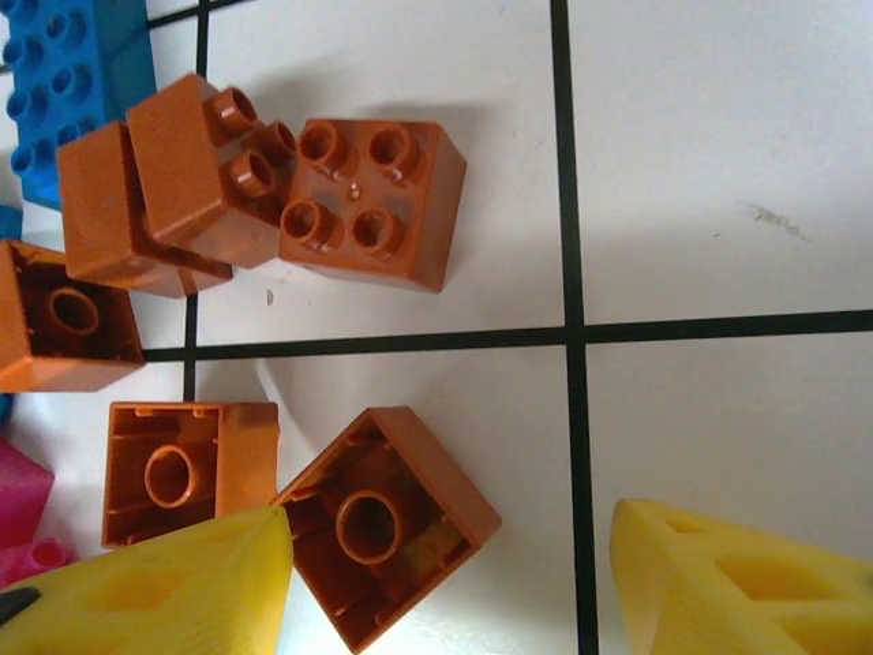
Prompt: How much further along its pointing direction must the tool tip go to reach the level of the blue lego at pixel (77, 55) (centimeters)? Digits only.
Response: 9.1

Prompt: Could you estimate how far the orange-brown brick at pixel (374, 197) is from the fingertips of the gripper (centimeters)? Digits only.
Response: 6.5

Prompt: Need to align with the blue lego at pixel (77, 55): what's my horizontal and vertical correction (centimeters)?
Response: left: 9.8 / up: 7.5

